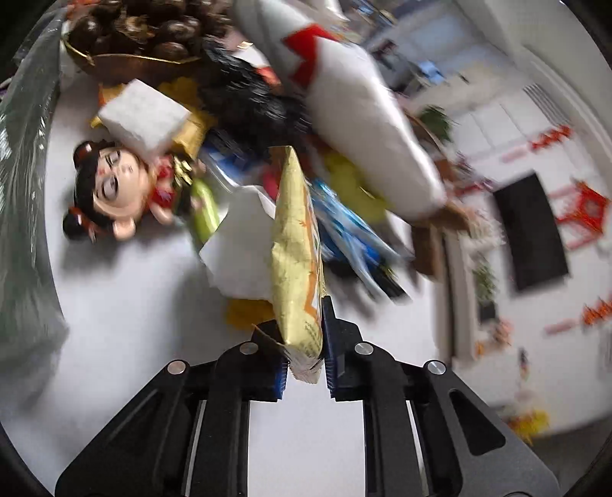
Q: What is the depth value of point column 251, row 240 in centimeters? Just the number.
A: 10.5
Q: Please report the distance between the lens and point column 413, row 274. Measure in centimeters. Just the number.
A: 34.5
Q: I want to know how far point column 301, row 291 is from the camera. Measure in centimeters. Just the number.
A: 7.3
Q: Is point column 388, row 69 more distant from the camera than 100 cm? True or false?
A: true
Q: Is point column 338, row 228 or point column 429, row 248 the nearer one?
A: point column 338, row 228
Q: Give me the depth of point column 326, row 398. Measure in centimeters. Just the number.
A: 18.2
